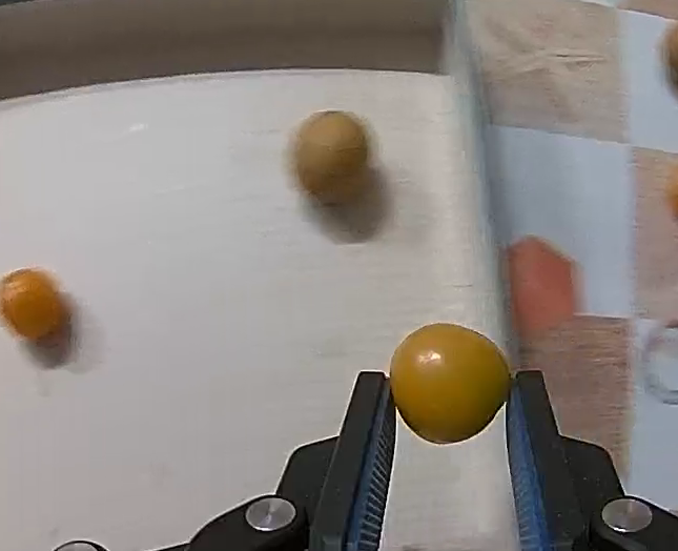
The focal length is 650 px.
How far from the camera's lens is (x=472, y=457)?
7.26 inches

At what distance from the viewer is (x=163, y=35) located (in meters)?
0.221

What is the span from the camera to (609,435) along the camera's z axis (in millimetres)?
188

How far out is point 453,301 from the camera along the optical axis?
19.7 cm

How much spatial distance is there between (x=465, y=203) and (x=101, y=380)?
127mm

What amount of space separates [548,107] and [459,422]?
144mm

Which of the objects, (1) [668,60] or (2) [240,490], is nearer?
(2) [240,490]

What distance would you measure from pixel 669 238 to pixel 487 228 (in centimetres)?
8.1

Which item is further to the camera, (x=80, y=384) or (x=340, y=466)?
(x=80, y=384)

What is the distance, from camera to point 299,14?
215 mm

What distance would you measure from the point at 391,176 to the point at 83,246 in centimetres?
10.5

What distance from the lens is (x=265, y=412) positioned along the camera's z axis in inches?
7.41

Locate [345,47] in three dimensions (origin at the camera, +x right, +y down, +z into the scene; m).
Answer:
(0.001, -0.081, 0.222)

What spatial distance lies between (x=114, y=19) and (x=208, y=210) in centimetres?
8.1

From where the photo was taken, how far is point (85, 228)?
0.205 metres

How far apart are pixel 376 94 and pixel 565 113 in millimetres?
68

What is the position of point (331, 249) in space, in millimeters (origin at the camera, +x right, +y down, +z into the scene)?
(-2, -8, 202)

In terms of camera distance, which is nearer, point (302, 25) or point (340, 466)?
point (340, 466)

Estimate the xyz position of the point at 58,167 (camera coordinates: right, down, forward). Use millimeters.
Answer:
(-100, -35, 212)

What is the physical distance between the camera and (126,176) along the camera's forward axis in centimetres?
21.0

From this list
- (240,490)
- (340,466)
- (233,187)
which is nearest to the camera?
(340,466)

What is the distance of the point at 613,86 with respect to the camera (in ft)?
0.717

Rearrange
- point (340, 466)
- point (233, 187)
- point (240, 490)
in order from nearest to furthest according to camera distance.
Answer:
point (340, 466), point (240, 490), point (233, 187)
